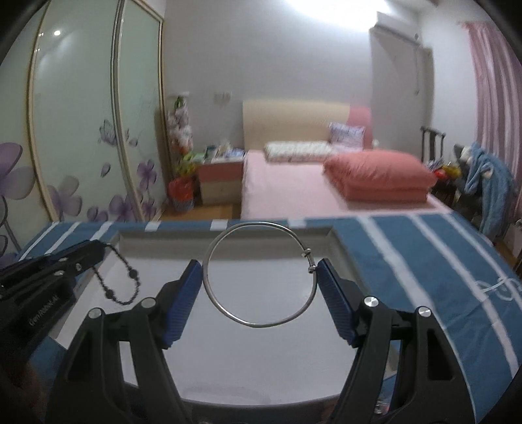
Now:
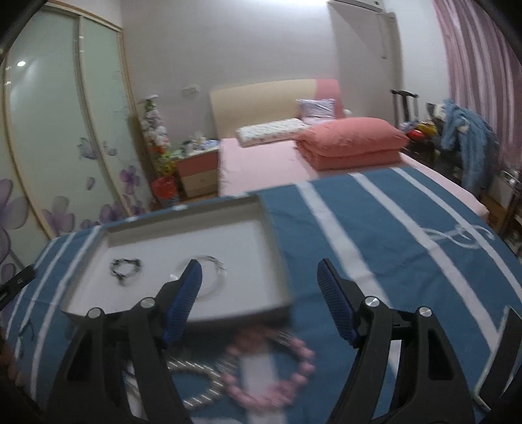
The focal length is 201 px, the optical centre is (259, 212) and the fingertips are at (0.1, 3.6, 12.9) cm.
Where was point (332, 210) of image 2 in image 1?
[401, 254]
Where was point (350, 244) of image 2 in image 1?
[424, 295]
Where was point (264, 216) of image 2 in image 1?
[339, 254]
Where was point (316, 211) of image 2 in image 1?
[386, 254]
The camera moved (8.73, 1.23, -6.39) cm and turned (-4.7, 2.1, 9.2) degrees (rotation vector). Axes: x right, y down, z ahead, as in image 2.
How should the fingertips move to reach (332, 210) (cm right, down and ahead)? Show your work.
Match in image 1: (401, 254)
Lens distortion: too large to triangulate
Depth by eye ≈ 31.5 cm
Right of the camera ≈ 12.0 cm
Down from the camera ≈ -0.4 cm
Offset = (right, down, depth) - fingertips = (12.0, -0.4, 31.5) - (0.1, 3.6, 12.9) = (11.9, -4.0, 18.6) cm
Between the fingers? no
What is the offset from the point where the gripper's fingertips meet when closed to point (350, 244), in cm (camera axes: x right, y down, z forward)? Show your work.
Match in image 1: (424, 295)
Lens distortion: too large to triangulate
Depth by eye ≈ 24.6 cm
Right of the camera ≈ 12.0 cm
Down from the camera ≈ 4.2 cm
Offset = (right, down, depth) - fingertips = (12.0, 4.2, 24.6) - (0.1, 3.6, 12.9) = (11.9, 0.6, 11.7) cm
Between the fingers? no
